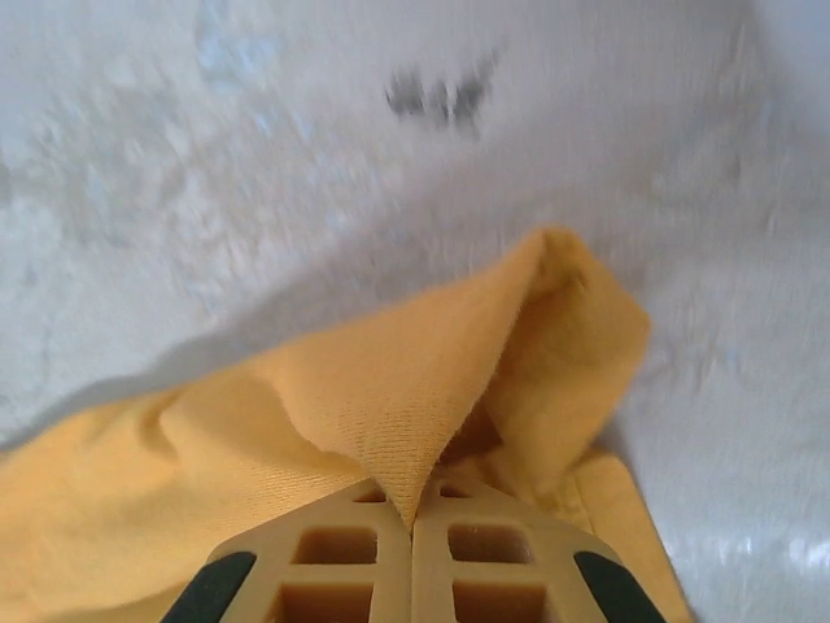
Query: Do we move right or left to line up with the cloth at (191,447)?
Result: Left.
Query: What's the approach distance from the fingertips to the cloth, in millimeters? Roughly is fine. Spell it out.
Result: Sixty-two millimetres.
